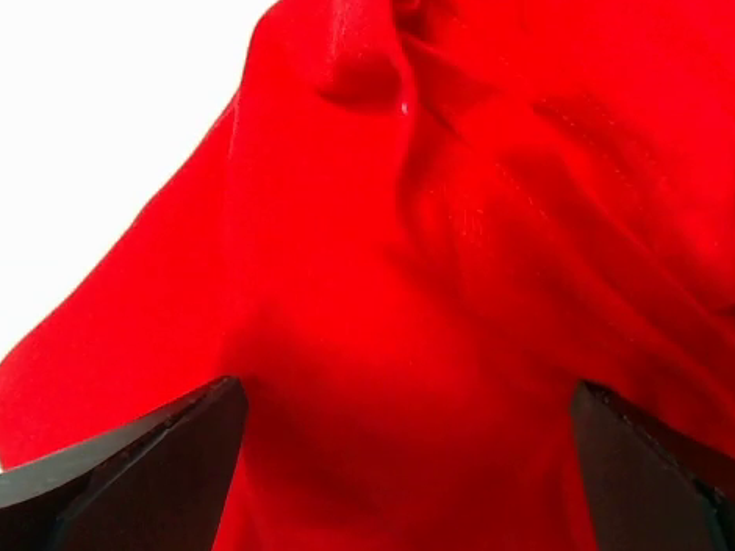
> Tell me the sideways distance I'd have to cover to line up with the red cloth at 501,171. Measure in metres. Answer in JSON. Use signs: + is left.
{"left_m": -0.022}
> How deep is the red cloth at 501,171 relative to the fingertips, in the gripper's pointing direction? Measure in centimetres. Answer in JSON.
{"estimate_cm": 3.4}
